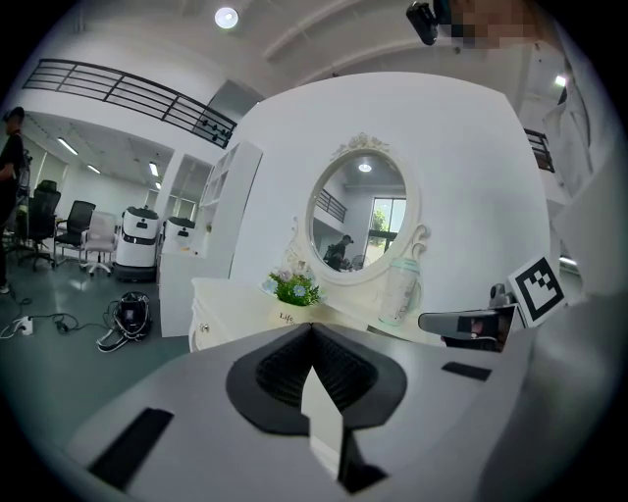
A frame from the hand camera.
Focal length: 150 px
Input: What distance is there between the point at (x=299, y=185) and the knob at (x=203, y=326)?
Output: 87.6 cm or so.
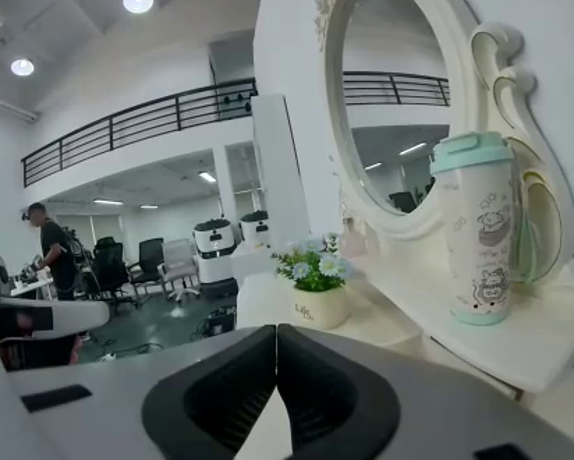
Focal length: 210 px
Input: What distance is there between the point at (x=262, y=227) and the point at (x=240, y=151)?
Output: 181.3 cm or so.
